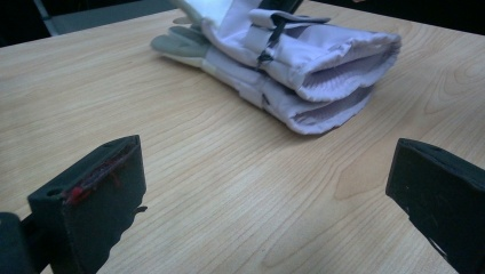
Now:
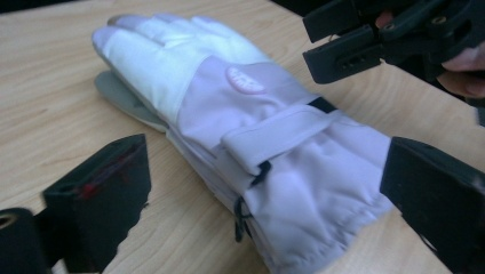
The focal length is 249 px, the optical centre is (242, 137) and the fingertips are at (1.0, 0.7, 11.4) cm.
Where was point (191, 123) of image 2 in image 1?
[231, 30]
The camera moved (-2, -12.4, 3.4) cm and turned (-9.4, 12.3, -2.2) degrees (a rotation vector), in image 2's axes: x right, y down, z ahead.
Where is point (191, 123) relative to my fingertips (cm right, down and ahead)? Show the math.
Match in image 1: (231, 30)
Lens distortion: small
With the camera's turn undone = (231, 30) rotated by (9.4, -12.3, 2.2) degrees = (178, -29)
Disparity in y = -29 - 123 = -152 px
Pixels from centre = -29 - 137 = -166 px
Depth = (focal length · move down - pixels from centre · move ahead) / disparity = (249 · (-12.4) - (-166) · 3.4) / (-152) = (-3087.6 - (-564.4)) / (-152) = -2523.2 / (-152) = 16.6 cm
Right of the camera = (x - centre x) · depth / focal length = (191 - 242) · 16.6 / 249 = -3.4 cm
Down from the camera = (y - centre y) · depth / focal length = (123 - 137) · 16.6 / 249 = -0.9 cm
From the fingertips = (right, down, depth) - fingertips = (-3.4, -0.9, 16.6) - (1.0, 0.7, 11.4) = (-4.4, -1.6, 5.2) cm
Is that point where the fingertips would close? no
